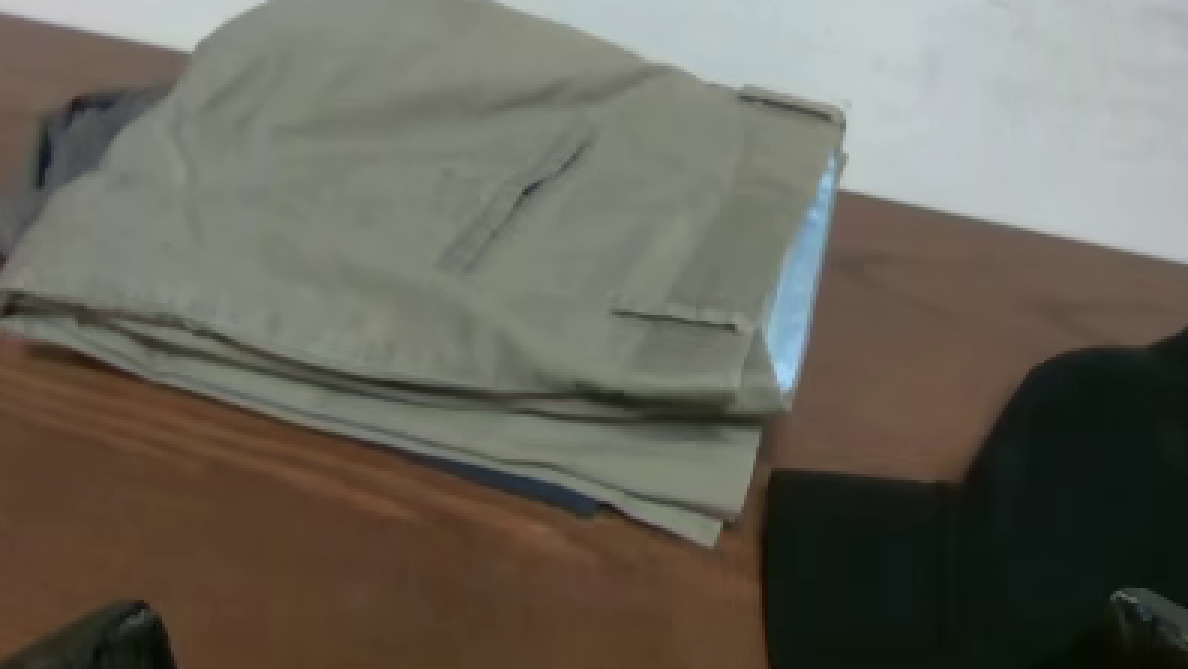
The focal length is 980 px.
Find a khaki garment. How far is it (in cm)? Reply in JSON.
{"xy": [427, 232], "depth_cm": 36.9}
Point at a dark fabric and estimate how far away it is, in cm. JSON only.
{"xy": [1186, 472], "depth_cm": 39.6}
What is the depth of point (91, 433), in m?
0.335
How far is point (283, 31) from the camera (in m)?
0.434
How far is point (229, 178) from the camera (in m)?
0.378
